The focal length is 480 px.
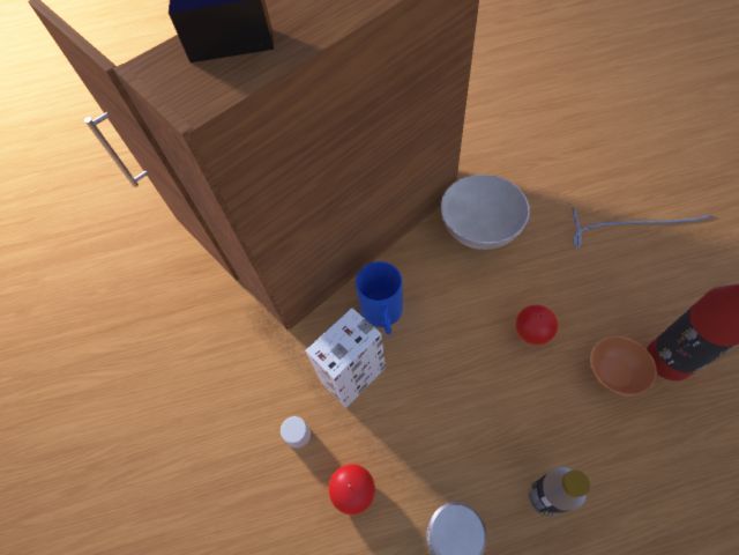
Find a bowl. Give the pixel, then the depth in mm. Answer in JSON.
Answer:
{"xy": [484, 211], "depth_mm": 993}

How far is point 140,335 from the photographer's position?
91.1cm

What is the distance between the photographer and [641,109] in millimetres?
1118

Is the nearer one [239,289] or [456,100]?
[456,100]

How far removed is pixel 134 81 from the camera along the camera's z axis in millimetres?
530

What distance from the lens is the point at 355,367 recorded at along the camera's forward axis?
718 mm

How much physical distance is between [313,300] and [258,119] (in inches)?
16.35

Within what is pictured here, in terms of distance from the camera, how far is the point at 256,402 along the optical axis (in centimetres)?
82.8

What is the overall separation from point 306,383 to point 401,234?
0.350 m

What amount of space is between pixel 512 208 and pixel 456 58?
345mm

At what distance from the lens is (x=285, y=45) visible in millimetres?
545

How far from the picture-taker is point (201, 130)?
49.0cm

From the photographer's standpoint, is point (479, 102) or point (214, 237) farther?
point (479, 102)

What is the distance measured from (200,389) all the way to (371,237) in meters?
0.410

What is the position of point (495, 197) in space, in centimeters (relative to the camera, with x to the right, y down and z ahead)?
(26.0, -16.5, 98.1)

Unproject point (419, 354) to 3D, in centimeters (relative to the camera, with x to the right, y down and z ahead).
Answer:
(9.0, 13.7, 85.2)

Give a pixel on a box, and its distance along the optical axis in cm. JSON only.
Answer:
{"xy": [348, 356], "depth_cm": 69.7}

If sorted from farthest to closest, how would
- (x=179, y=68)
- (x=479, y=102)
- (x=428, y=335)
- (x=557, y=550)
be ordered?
(x=479, y=102), (x=428, y=335), (x=557, y=550), (x=179, y=68)

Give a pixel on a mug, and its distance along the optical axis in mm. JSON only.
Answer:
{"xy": [380, 288], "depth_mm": 915}

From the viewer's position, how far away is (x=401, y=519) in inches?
28.39
